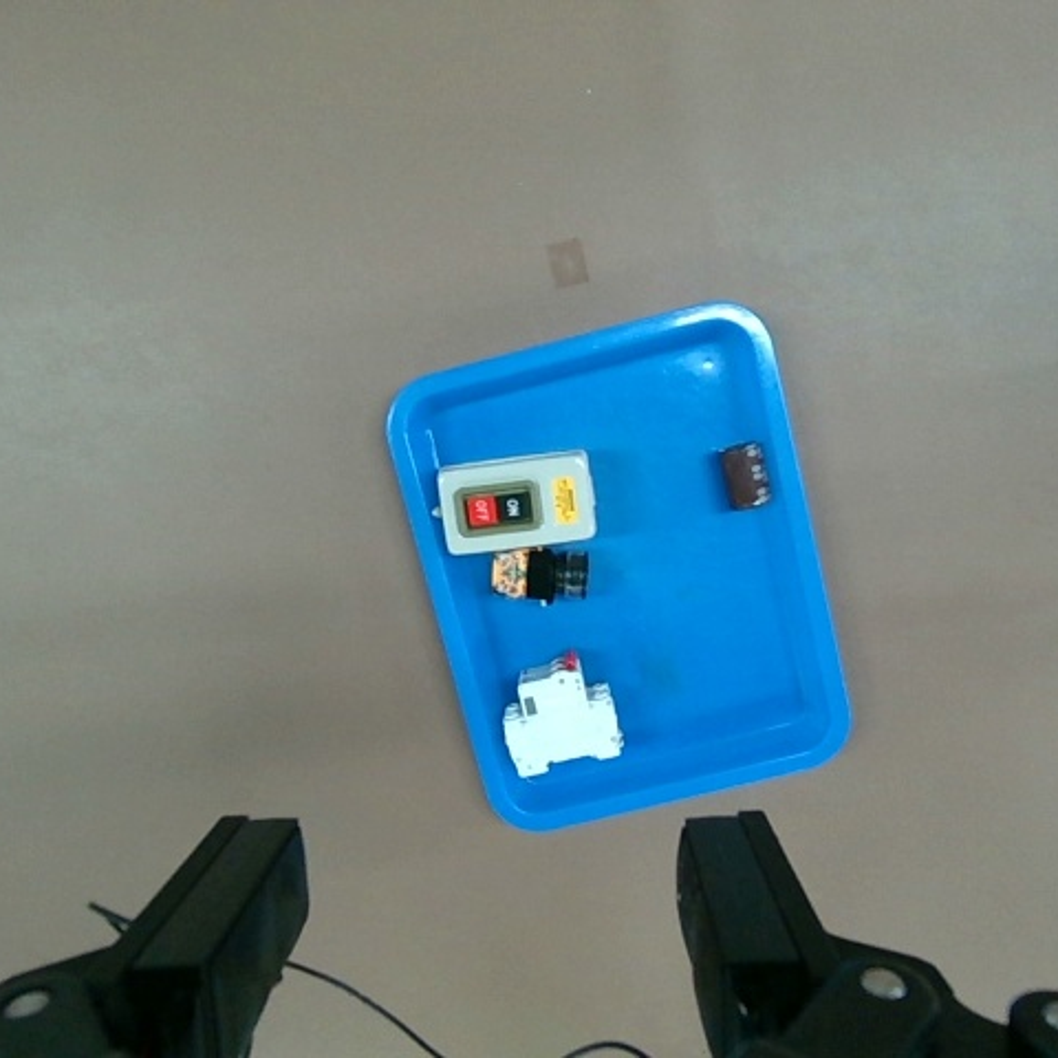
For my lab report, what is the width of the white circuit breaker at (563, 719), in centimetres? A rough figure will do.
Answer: 8
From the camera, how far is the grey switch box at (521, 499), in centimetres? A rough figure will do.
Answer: 56
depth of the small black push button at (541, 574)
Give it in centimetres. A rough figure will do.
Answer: 58
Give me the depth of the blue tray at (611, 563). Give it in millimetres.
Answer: 615
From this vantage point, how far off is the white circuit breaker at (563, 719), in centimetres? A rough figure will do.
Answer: 59
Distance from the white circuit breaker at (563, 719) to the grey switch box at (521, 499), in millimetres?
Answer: 158
